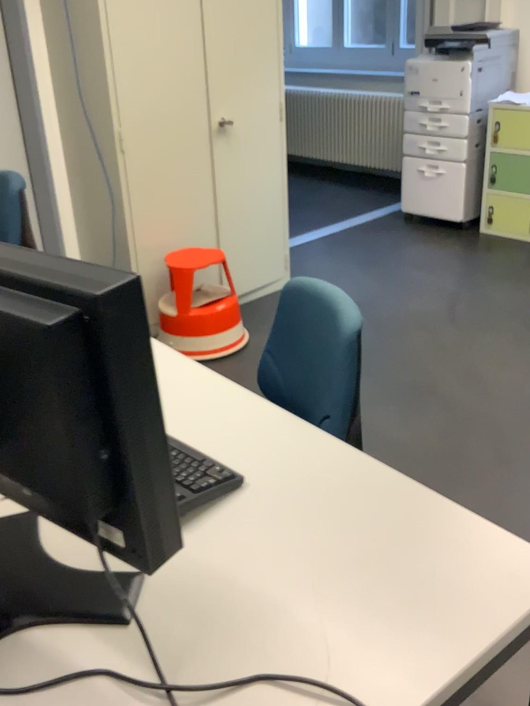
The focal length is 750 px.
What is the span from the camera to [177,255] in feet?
11.1

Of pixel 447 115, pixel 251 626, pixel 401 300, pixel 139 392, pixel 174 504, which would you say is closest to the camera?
pixel 139 392

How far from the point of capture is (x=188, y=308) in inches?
134

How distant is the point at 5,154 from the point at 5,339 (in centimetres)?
317

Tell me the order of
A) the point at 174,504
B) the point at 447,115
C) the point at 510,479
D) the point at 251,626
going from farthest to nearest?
the point at 447,115 → the point at 510,479 → the point at 251,626 → the point at 174,504

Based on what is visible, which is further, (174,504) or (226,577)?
(226,577)

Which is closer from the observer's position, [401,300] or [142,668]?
[142,668]

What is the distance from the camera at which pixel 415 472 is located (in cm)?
254

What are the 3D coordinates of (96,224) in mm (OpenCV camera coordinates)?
(-805, -618, 3580)

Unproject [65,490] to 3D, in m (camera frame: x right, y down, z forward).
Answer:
(-0.22, 0.15, 0.84)

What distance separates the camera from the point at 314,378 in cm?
173

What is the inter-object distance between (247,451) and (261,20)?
2786mm

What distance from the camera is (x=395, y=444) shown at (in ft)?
8.84

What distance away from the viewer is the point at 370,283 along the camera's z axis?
162 inches

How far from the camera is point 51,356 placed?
29.4 inches

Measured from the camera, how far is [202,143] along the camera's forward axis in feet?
11.5

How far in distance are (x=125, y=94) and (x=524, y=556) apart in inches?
106

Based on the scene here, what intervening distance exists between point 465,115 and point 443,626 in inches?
164

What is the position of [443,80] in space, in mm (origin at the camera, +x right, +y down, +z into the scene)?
(1117, -1702, 4670)

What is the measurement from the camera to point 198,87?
3.39m

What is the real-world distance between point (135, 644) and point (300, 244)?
3.74m

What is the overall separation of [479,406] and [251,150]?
1720 mm
